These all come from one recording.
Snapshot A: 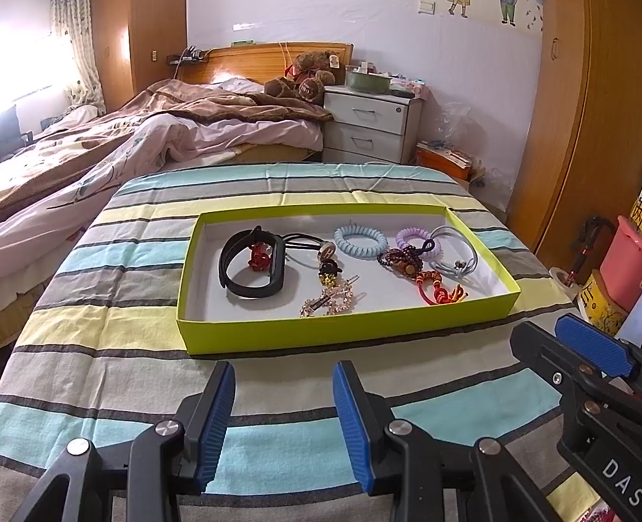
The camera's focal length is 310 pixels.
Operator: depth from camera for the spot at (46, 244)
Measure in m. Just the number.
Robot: 0.457
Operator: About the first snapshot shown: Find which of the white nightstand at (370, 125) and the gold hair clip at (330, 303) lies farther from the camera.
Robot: white nightstand
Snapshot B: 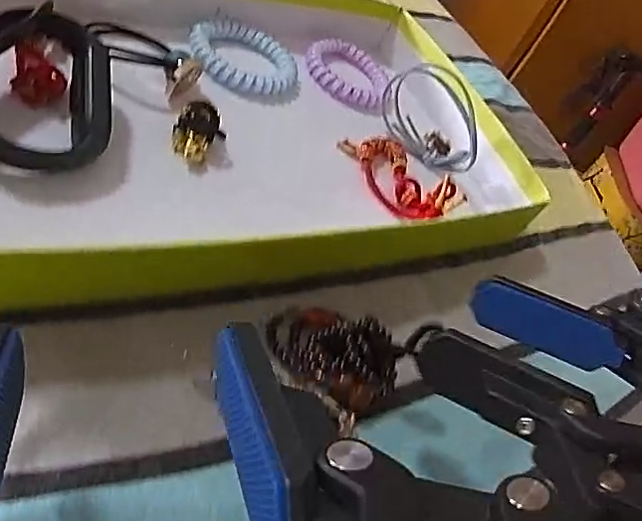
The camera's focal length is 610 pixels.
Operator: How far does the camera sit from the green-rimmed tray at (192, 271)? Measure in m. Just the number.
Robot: 0.179
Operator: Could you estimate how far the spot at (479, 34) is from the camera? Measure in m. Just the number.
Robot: 1.250
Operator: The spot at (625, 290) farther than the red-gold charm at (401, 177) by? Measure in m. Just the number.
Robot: 0.077
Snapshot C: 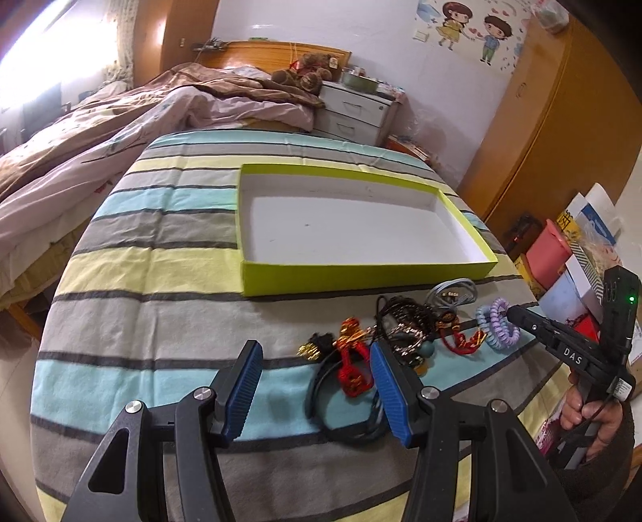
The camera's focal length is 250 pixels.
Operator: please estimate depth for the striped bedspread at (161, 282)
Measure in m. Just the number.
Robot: 0.160
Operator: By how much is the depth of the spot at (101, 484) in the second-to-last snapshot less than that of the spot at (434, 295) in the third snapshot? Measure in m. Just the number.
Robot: 0.048
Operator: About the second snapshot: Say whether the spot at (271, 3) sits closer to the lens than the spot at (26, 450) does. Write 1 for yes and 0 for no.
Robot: 0
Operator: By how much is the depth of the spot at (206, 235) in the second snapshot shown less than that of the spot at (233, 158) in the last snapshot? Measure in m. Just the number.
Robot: 0.101
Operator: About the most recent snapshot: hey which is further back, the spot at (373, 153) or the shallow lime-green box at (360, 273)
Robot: spot at (373, 153)
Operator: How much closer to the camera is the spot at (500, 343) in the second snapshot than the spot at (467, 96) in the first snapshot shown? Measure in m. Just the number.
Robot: 1.120
